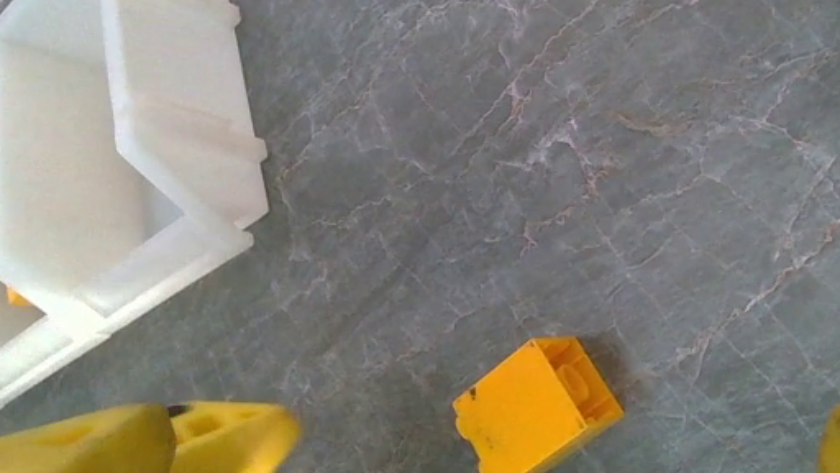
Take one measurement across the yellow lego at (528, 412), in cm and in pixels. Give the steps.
Physical size ~ 4.8 cm
Opposite edges: (474, 451), (593, 367)
Size in the image = sqrt((593 - 474)**2 + (451 - 367)**2) = 146 px
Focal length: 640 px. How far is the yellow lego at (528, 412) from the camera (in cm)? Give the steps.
Distance = focal length * physical size / size in the image = 640 * 4.8 / 146 = 21.0 cm
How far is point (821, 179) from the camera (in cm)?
19.4
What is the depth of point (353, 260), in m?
0.291
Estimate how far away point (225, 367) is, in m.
0.325
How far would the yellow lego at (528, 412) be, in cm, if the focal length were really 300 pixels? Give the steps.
Distance = focal length * physical size / size in the image = 300 * 4.8 / 146 = 9.9 cm
